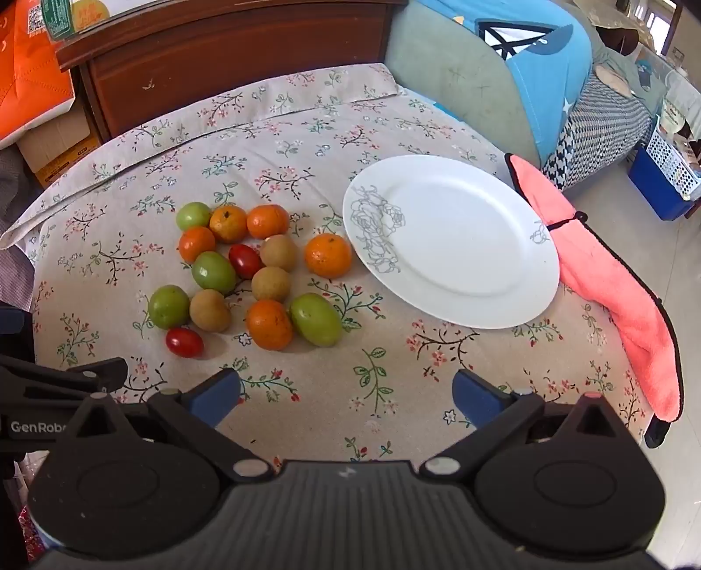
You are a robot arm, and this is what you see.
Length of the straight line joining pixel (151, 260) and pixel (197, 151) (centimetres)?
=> Approximately 16.0 centimetres
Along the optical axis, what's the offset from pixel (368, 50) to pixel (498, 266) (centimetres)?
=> Approximately -16.4 centimetres
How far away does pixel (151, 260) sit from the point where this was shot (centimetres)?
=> Approximately 24.0 centimetres
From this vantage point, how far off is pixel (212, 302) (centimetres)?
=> Approximately 20.1 centimetres
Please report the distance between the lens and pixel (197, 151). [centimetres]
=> Approximately 32.3 centimetres
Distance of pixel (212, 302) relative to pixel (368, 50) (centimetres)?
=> Approximately 48.3 centimetres
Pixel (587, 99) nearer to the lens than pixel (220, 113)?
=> No
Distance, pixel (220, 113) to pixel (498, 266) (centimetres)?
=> Approximately 35.7 centimetres
